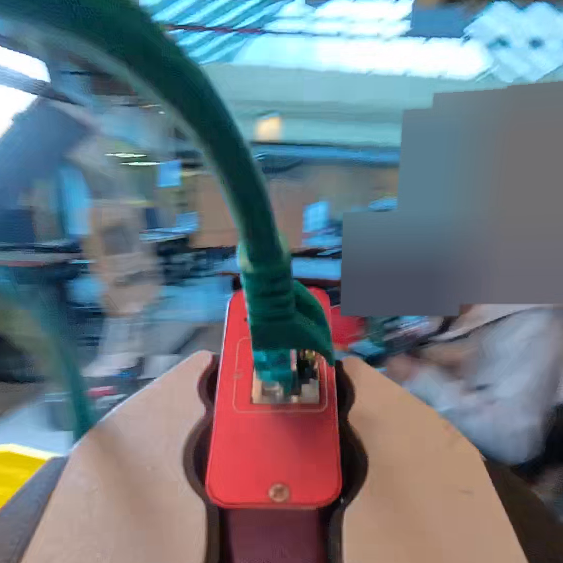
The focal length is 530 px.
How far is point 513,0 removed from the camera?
498.7 centimetres

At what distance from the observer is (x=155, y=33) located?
59 mm

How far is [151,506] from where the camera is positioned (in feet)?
0.25

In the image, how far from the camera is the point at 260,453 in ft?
0.30

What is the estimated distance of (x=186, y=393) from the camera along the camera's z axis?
107 mm

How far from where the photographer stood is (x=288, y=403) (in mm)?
99

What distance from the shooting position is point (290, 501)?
0.272ft
